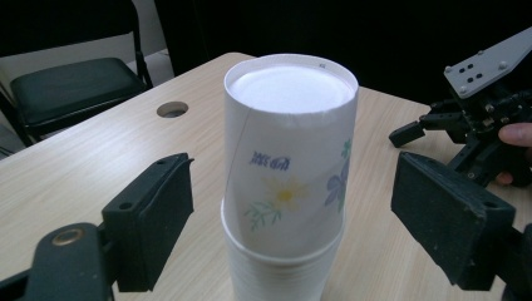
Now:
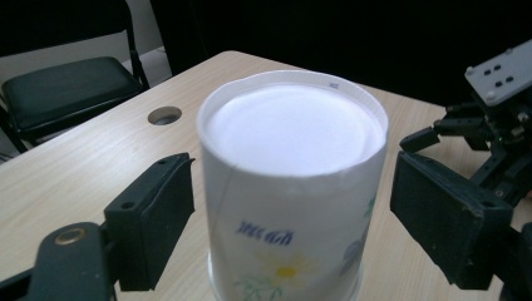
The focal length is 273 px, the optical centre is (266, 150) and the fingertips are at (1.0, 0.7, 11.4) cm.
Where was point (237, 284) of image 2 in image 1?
[247, 212]
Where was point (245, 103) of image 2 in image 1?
[255, 76]
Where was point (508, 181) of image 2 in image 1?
[479, 164]
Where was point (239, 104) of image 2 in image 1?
[251, 77]
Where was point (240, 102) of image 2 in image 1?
[252, 75]
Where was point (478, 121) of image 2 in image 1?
[457, 115]
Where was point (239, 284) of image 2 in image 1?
[248, 212]
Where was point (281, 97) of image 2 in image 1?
[282, 73]
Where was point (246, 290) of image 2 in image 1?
[254, 217]
